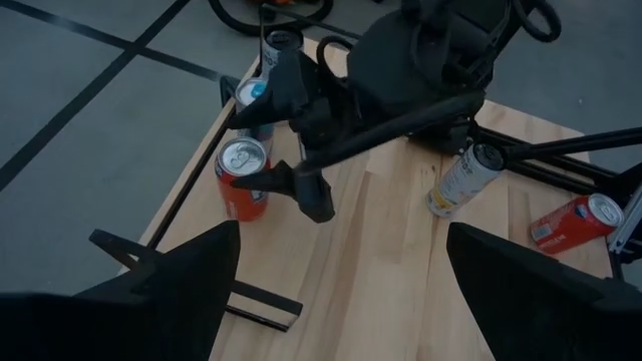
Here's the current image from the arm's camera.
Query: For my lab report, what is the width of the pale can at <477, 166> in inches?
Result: 2.0 inches
